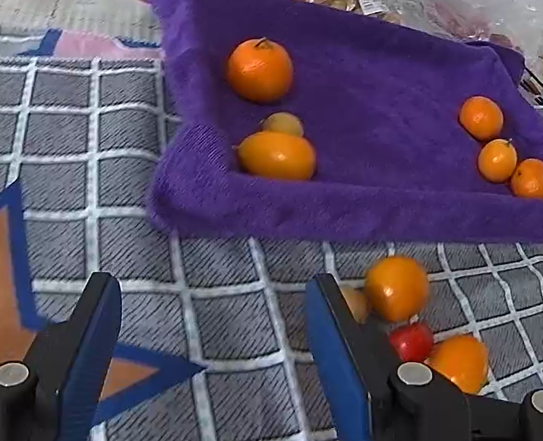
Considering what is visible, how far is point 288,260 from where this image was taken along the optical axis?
0.240m

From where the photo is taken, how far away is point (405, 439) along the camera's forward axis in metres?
0.072

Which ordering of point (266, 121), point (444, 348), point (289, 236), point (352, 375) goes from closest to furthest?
point (352, 375) → point (444, 348) → point (289, 236) → point (266, 121)

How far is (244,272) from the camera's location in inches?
8.93

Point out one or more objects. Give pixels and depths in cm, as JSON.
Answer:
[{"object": "small yellowish fruit", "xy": [284, 124], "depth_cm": 26.7}, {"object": "purple towel-lined tray", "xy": [372, 204], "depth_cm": 24.2}]

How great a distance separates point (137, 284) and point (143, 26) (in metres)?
0.219

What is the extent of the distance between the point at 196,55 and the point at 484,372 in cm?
23.6

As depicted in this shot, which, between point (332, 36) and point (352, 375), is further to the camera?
point (332, 36)

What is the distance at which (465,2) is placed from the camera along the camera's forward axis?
42.6 centimetres

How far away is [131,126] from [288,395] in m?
0.163

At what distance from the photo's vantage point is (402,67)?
1.327ft

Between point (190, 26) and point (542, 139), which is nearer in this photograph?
point (190, 26)

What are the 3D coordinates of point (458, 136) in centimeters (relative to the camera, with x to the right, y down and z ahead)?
(15.6, -6.5, 36.2)

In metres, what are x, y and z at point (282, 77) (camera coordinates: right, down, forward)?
(0.008, -0.090, 0.286)

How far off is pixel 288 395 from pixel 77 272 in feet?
0.345

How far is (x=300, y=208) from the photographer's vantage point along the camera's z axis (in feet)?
0.757

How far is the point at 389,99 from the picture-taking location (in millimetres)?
362

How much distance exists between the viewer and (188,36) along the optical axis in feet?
0.894
